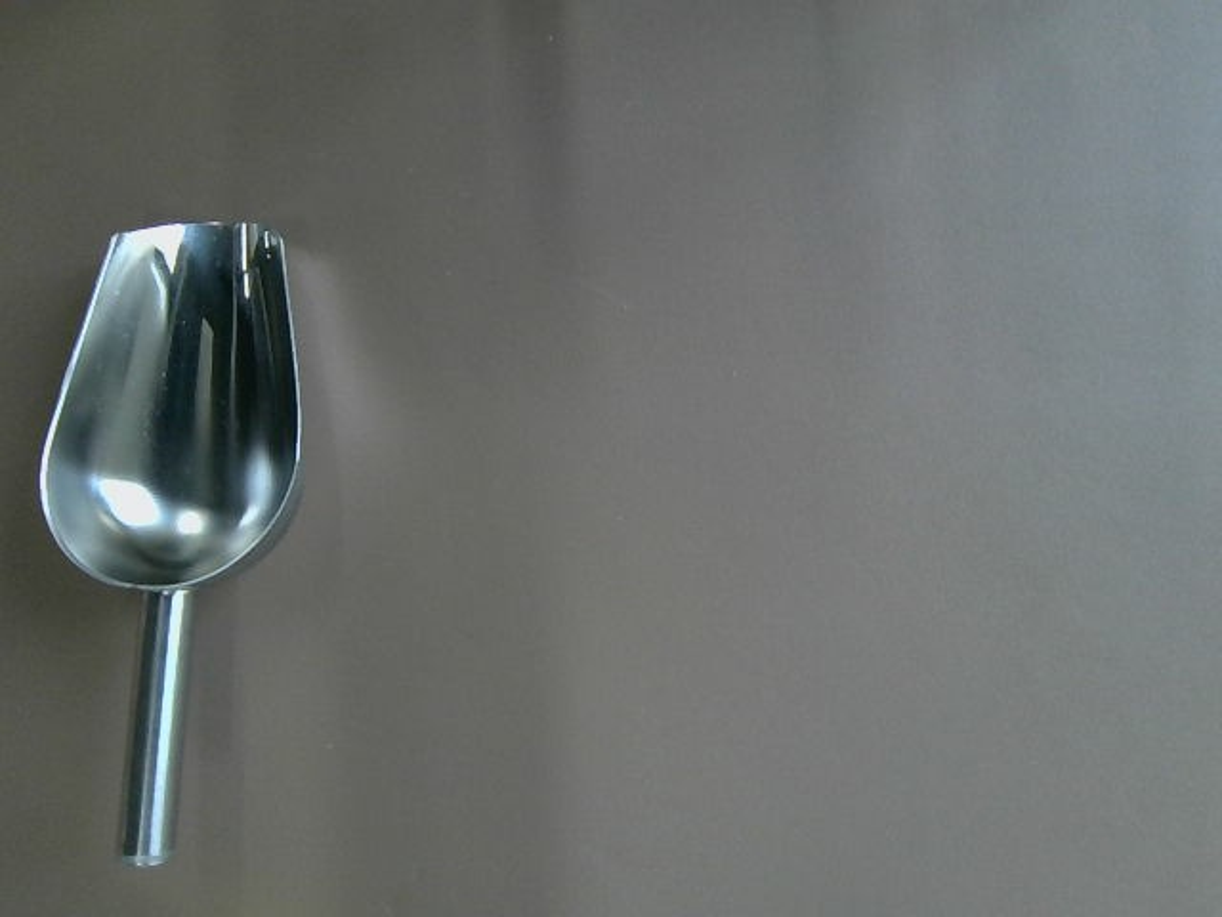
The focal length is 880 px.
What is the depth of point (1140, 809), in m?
0.334
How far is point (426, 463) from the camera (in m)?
0.353
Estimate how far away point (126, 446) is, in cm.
33.4
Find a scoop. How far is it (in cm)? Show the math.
Location: (172, 453)
Opposite edges: (42, 500), (251, 561)
Apparent size = √((251 - 42)² + (561 - 500)²) = 218 px
True size ≈ 7.7 cm
Depth = focal length · true size / apparent size = 880 · 7.7 / 218 = 31.1 cm
